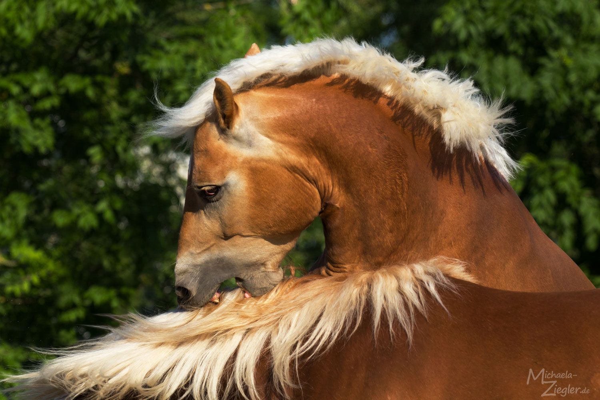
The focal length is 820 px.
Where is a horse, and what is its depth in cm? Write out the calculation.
Location: (350, 174)
Edges: (158, 132), (584, 276)
Apparent span = sqrt((584 - 158)^2 + (276 - 132)^2) = 450 px
Physical span ≈ 108.0 cm
Distance = focal length * physical span / apparent span = 820 * 108.0 / 450 = 196.8 cm
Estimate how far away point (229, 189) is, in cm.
192.2
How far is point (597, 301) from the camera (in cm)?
162.5
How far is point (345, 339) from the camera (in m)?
1.748
